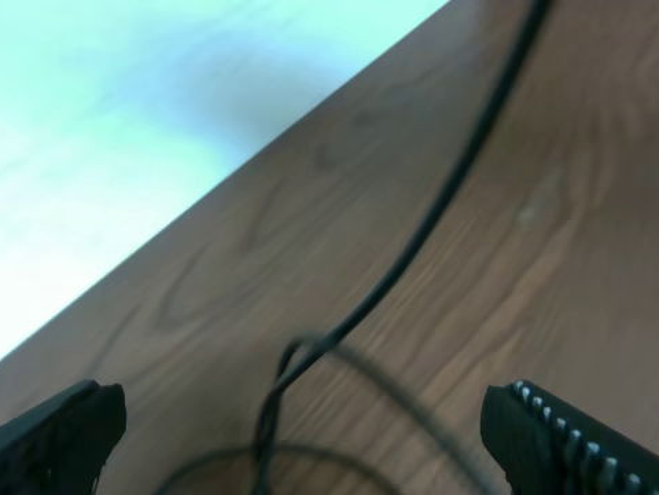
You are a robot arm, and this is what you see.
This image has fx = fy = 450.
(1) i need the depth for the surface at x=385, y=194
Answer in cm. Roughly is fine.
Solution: It's about 45 cm away.
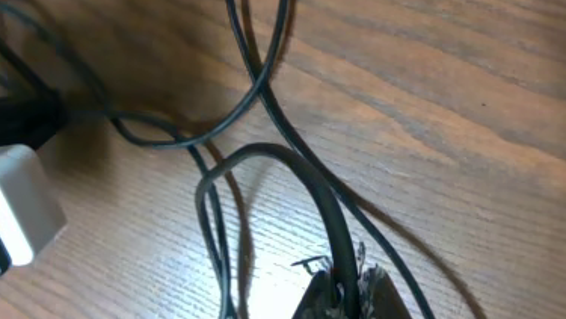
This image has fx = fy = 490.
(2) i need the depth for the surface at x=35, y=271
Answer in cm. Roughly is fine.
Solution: It's about 32 cm away.
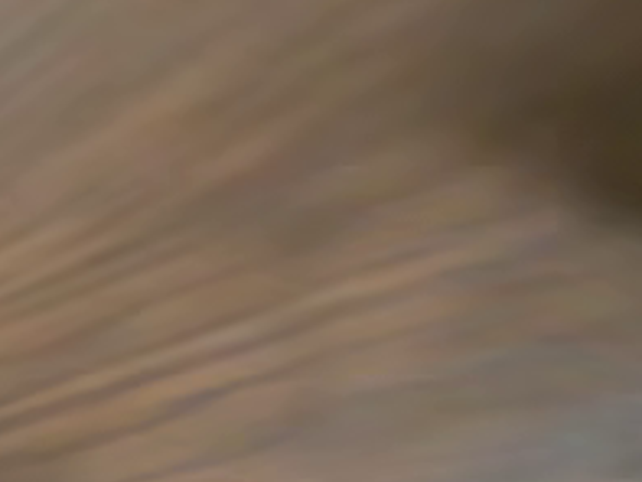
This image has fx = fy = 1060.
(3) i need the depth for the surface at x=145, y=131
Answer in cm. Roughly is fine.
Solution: It's about 20 cm away.
